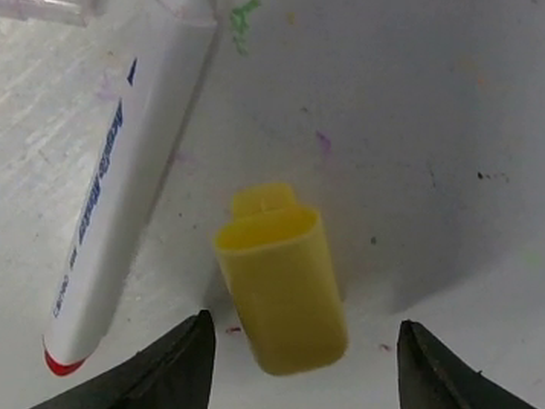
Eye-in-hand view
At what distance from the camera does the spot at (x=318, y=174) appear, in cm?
13.4 centimeters from the camera.
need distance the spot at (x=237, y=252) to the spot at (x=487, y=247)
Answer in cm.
Close to 6.5 centimeters.
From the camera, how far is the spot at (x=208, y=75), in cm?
12.2 centimeters.
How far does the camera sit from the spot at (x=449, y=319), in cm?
Maybe 15.8 centimeters.
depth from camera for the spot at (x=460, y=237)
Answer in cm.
The camera is 14.4 centimeters from the spot at (x=460, y=237).
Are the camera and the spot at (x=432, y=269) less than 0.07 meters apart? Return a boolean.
False
